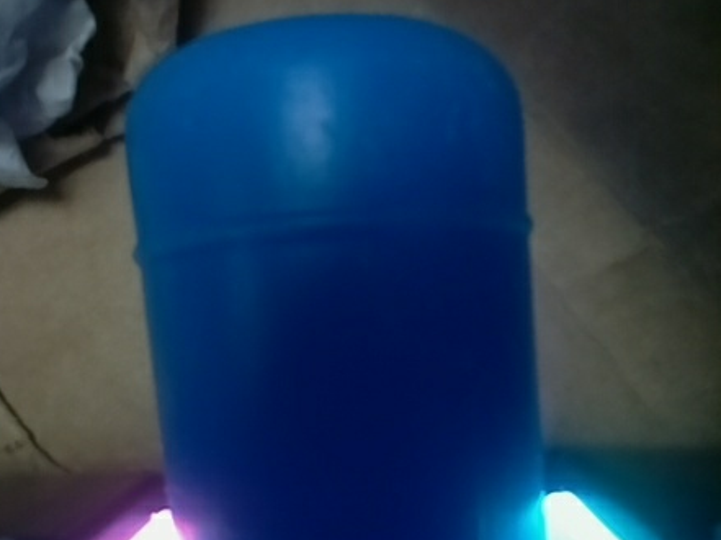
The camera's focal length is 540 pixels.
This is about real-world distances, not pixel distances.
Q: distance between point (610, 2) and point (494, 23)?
approximately 0.5 in
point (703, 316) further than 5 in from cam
nope
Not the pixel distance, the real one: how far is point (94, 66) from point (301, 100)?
approximately 1.6 in
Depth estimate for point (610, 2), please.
approximately 2.2 in
